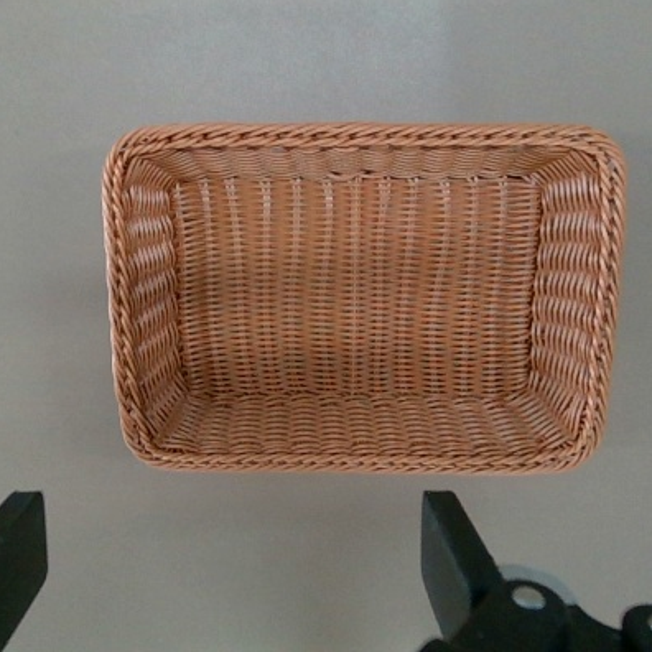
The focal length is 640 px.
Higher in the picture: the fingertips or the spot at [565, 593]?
In the picture, the fingertips appear higher than the spot at [565, 593].
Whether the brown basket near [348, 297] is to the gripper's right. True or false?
true
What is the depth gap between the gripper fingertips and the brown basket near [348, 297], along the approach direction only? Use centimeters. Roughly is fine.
About 33cm along the axis.
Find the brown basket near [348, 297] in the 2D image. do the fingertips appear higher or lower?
The fingertips are lower in the 2D image.
